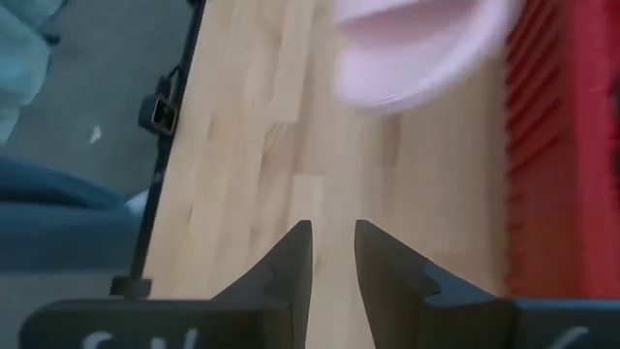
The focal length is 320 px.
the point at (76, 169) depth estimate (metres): 1.57
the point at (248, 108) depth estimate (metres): 0.47
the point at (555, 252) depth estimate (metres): 0.24
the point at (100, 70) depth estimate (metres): 1.71
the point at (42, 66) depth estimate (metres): 1.78
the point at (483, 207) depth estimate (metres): 0.37
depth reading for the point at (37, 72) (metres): 1.76
